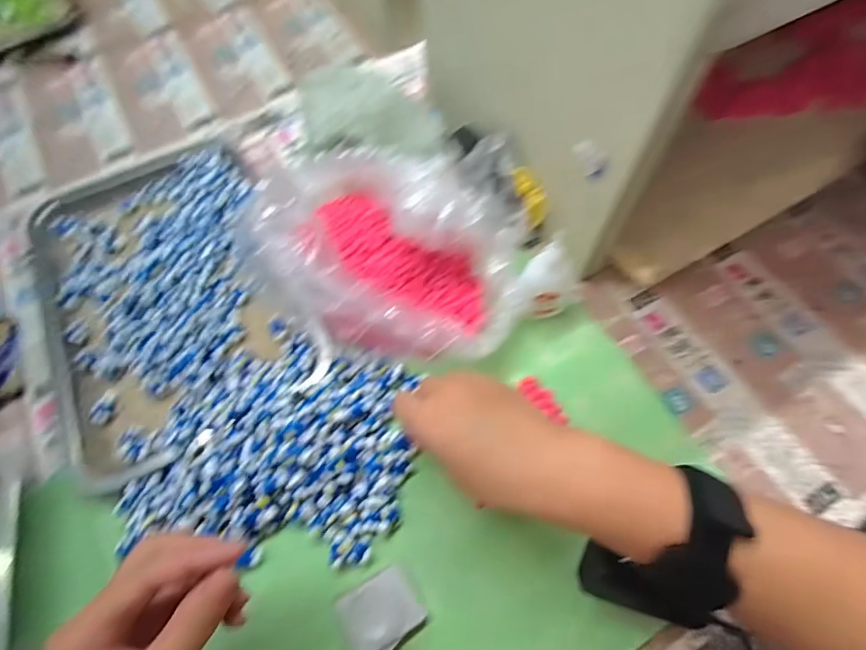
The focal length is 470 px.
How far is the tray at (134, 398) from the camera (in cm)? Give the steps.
Edge pixels: (61, 193), (161, 467)
Actual size: about 27.2 cm
Apparent size = sqrt((161 - 61)^2 + (467 - 193)^2) = 292 px
Distance = focal length * actual size / apparent size = 470 * 27.2 / 292 = 43.8 cm
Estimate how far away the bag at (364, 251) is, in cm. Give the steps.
Edge pixels: (244, 242), (518, 242)
Actual size: about 23.4 cm
Apparent size = 518 - 244 = 274 px
Distance = focal length * actual size / apparent size = 470 * 23.4 / 274 = 40.1 cm
